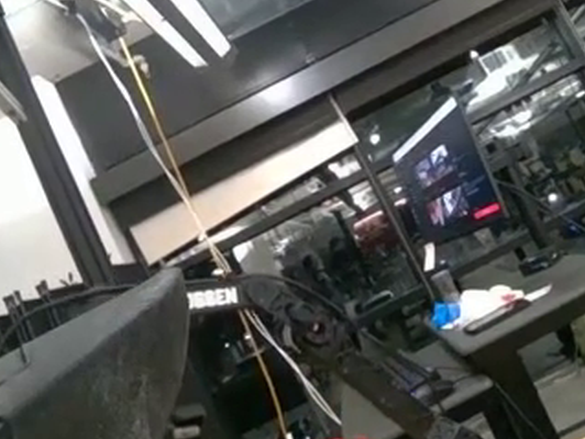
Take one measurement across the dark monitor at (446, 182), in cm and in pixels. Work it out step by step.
True size ≈ 30.7 cm
Edge pixels: (423, 125), (467, 232)
Size in the image = sqrt((467 - 423)^2 + (232 - 125)^2) = 116 px
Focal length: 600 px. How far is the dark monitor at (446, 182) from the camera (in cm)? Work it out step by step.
Depth = focal length * true size / size in the image = 600 * 30.7 / 116 = 158.8 cm
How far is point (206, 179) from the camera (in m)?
3.607
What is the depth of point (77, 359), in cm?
7.1
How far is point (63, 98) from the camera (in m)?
3.692
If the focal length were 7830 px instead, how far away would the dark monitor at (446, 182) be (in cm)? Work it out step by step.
Depth = focal length * true size / size in the image = 7830 * 30.7 / 116 = 2072.2 cm
